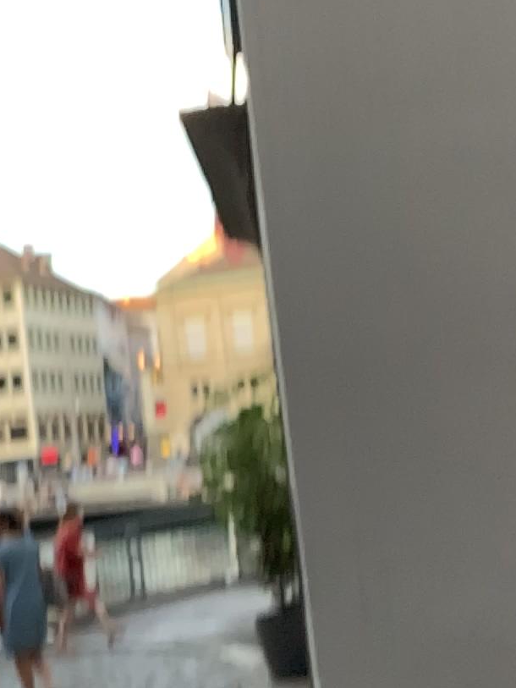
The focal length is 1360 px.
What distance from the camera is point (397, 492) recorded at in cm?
240

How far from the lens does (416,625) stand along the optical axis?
238 centimetres

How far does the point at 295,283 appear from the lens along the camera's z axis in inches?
96.9

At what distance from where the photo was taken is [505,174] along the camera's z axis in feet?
7.85

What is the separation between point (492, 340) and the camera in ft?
7.84

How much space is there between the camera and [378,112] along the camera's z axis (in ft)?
7.98
